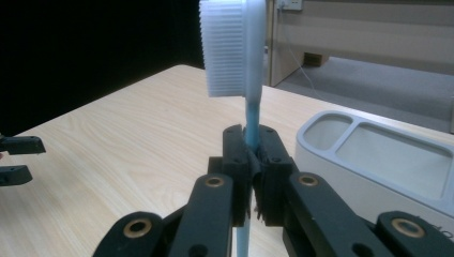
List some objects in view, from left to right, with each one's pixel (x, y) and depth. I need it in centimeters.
brown cardboard box: [309, 59], 218.3 cm
white plastic organizer: [376, 168], 23.9 cm

